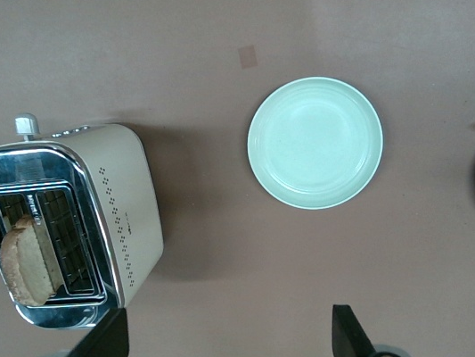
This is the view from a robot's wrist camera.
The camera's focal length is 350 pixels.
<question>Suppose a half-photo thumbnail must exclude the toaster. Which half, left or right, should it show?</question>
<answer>right</answer>
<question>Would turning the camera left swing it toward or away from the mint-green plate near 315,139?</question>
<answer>away from</answer>
